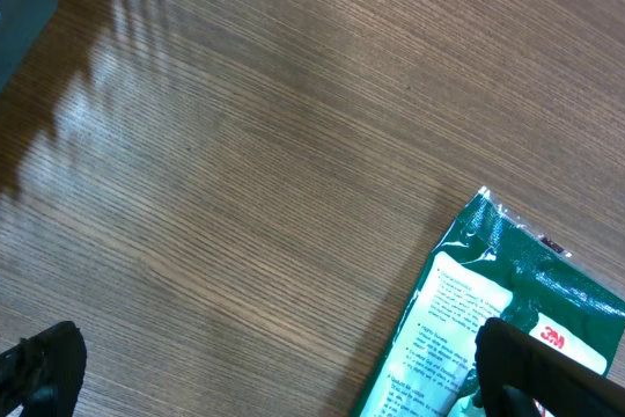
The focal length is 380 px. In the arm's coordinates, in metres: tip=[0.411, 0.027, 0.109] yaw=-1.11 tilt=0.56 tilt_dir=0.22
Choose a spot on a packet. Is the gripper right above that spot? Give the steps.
Packet: pixel (500, 272)
Where the gripper would land: (248, 286)
Offset right in the image: about 0.149 m
Offset up in the image: about 0.008 m
Image right, in the arm's axes = (cos(yaw), sin(yaw)) = (cos(-1.11), sin(-1.11)) = (0.445, -0.896)
Image up, in the arm's axes = (-sin(yaw), cos(yaw)) = (0.896, 0.445)
Move = offset right * image right + offset up * image up = 0.149 * (0.445, -0.896) + 0.008 * (0.896, 0.445) = (0.073, -0.130) m
Target = tip + move = (0.411, 0.027) + (0.073, -0.130) = (0.484, -0.103) m
Length of the move = sqrt(0.073^2 + (-0.130)^2) = 0.149 m
Lined up (within 0.02 m)? 0.149 >= 0.02, so no
